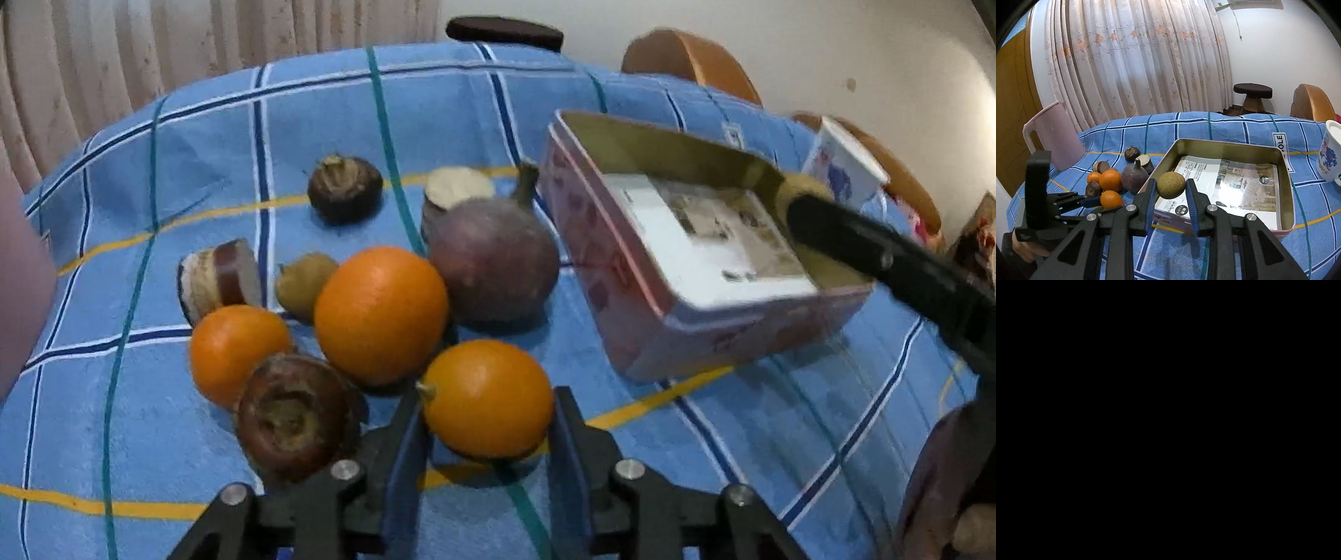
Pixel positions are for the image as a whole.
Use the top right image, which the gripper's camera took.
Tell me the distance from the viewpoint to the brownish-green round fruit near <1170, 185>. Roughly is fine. Approximately 11 centimetres
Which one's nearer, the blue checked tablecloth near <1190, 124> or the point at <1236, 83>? The blue checked tablecloth near <1190, 124>
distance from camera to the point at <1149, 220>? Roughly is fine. Approximately 8 centimetres
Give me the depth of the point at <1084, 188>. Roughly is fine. Approximately 25 centimetres
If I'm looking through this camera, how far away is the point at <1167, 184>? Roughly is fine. Approximately 11 centimetres
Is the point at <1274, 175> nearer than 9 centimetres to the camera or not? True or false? False
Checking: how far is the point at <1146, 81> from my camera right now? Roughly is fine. Approximately 108 centimetres
